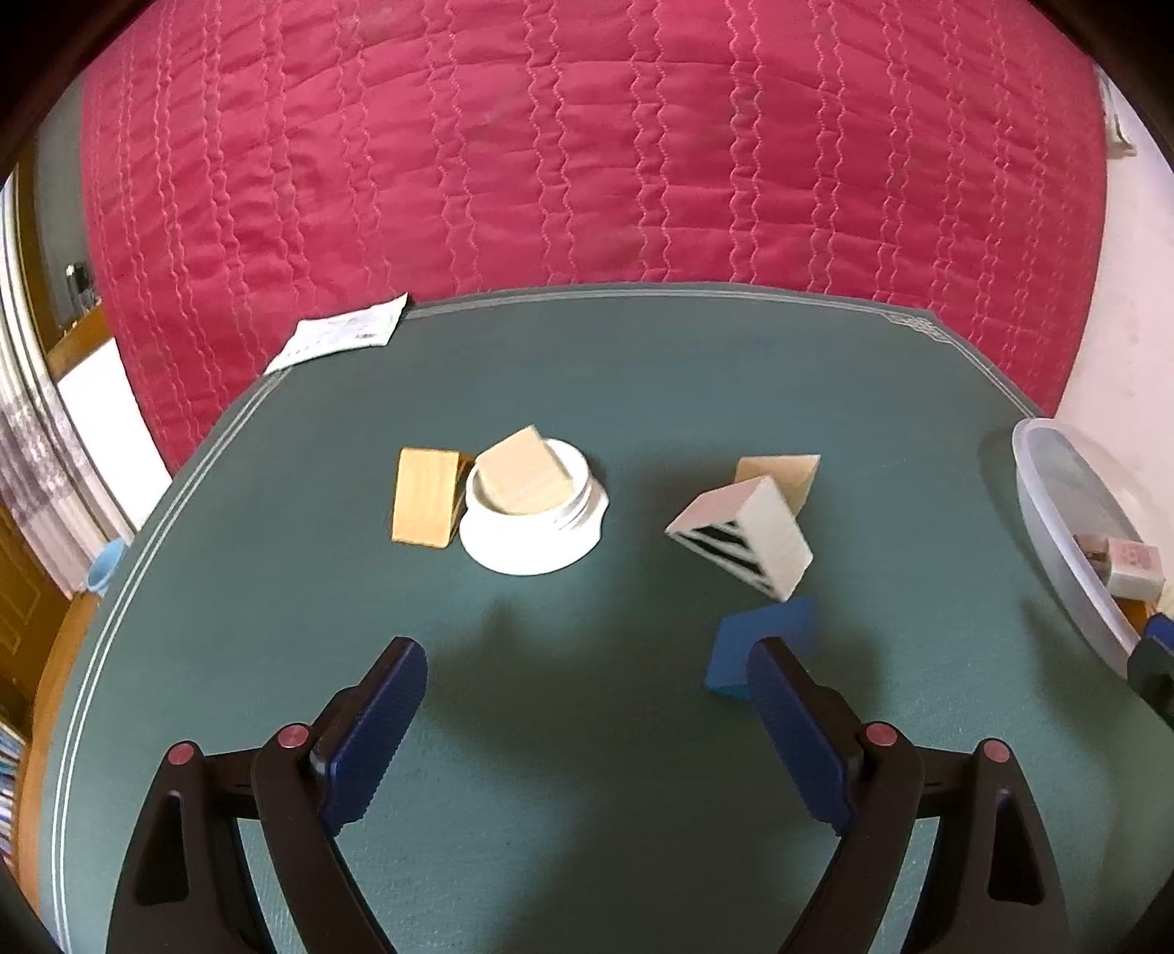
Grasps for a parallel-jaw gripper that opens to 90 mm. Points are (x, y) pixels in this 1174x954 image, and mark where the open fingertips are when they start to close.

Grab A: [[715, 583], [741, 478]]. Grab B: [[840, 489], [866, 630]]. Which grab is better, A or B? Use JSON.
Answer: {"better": "A", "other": "misses"}

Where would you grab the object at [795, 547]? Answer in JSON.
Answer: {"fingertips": [[687, 477], [827, 509]]}

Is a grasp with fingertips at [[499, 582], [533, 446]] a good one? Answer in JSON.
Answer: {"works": true}

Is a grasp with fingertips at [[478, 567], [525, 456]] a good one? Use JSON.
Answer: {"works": true}

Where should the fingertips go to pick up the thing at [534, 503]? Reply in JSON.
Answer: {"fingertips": [[426, 546], [613, 485]]}

